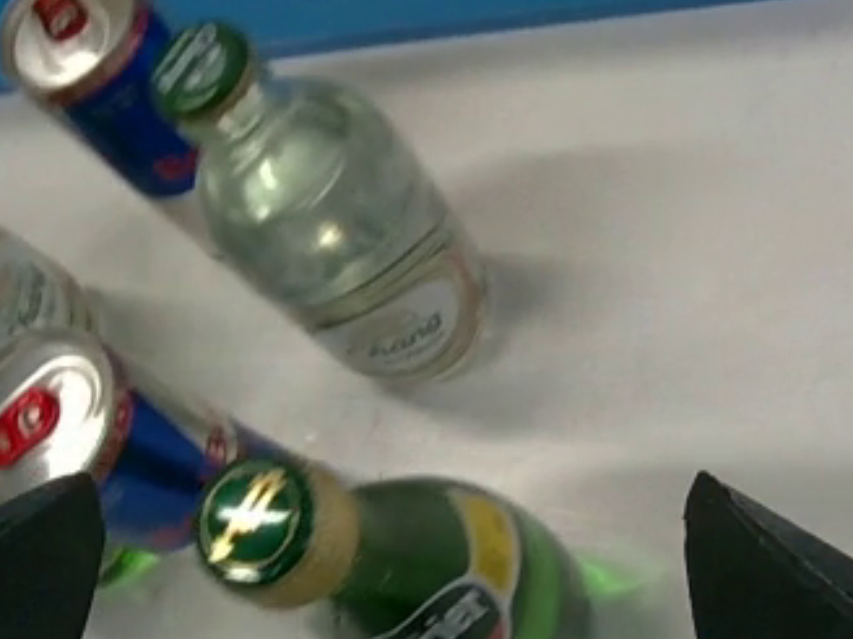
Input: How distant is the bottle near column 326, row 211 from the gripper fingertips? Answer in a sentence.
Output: I estimate 14.4 cm.
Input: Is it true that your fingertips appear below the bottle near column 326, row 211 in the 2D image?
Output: Yes.
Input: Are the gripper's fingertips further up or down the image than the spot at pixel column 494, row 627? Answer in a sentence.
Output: The gripper's fingertips are further up in the image.
